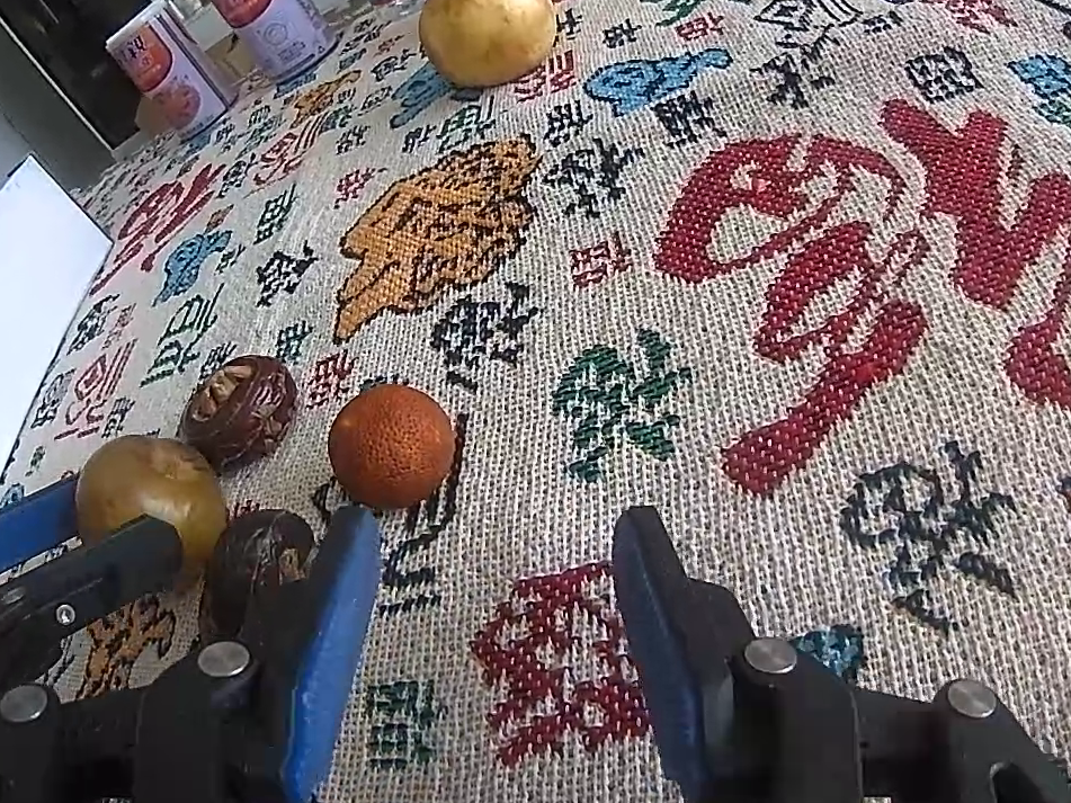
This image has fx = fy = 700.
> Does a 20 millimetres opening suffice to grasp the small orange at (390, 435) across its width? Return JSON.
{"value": false}
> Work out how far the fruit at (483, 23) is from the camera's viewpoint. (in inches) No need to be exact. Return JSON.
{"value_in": 11}
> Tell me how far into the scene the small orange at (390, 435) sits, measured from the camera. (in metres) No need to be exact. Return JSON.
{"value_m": 0.16}
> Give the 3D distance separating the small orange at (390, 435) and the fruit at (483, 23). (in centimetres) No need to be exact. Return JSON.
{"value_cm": 20}
